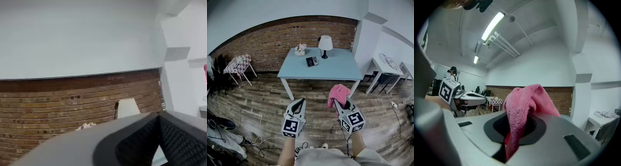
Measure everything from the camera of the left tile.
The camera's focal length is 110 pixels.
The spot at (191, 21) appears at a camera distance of 1395 mm.
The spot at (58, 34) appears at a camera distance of 1322 mm.
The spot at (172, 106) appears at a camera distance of 1220 mm.
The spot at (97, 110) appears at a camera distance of 1394 mm.
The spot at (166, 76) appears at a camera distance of 1258 mm.
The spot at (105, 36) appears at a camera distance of 1341 mm.
